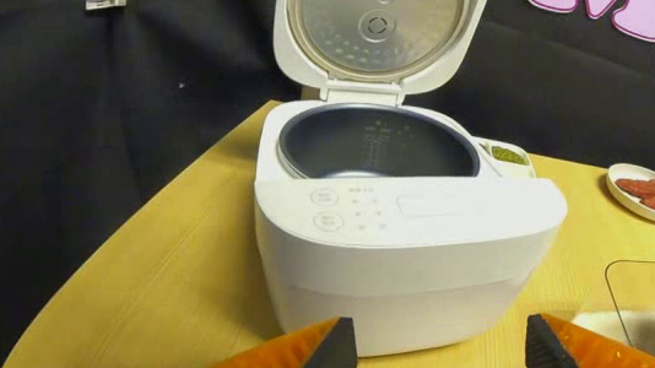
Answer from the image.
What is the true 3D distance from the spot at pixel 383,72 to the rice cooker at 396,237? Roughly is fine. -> About 297 mm
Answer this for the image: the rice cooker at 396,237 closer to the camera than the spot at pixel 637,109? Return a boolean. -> True
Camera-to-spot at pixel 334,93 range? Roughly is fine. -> About 470 mm
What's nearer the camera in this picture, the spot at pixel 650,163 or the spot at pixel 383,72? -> The spot at pixel 383,72
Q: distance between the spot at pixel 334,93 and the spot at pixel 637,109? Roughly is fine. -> About 747 mm
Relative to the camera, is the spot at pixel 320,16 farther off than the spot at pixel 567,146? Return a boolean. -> False
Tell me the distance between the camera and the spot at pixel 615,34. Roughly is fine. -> About 616 mm
